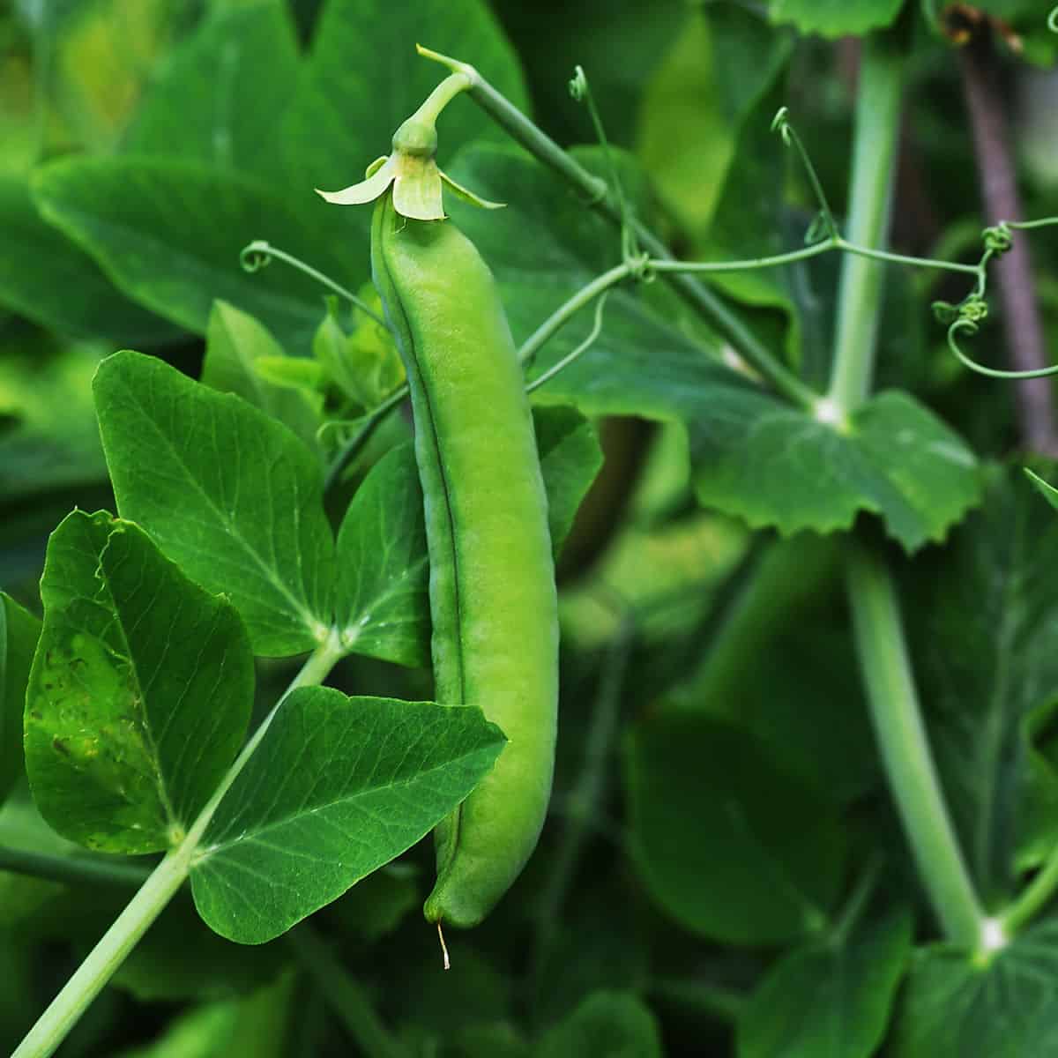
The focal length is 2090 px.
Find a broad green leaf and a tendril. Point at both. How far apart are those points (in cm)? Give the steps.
Broad green leaf: at (700, 390), depth ≈ 25.7 cm
Tendril: at (622, 201), depth ≈ 22.4 cm
Gap across the image ≈ 2.1 cm
Depth gap = 25.7 - 22.4 = 3.3 cm
Total distance = sqrt(gap across the image^2 + depth gap^2) = sqrt(2.1^2 + 3.3^2) = 3.9 cm
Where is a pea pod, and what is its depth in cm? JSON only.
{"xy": [472, 506], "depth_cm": 20.1}
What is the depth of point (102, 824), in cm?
20.9
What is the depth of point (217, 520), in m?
0.216
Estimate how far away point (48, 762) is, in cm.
20.3
